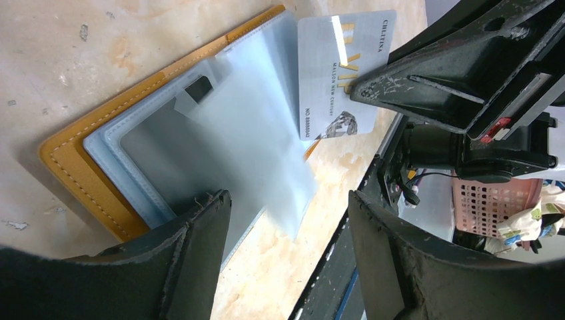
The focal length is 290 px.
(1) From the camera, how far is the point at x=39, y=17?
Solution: About 0.096m.
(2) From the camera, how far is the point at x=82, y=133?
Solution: About 0.104m.
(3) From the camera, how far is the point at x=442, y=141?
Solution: About 0.365m.
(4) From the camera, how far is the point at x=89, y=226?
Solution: About 0.111m.
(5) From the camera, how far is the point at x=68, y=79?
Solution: About 0.104m.
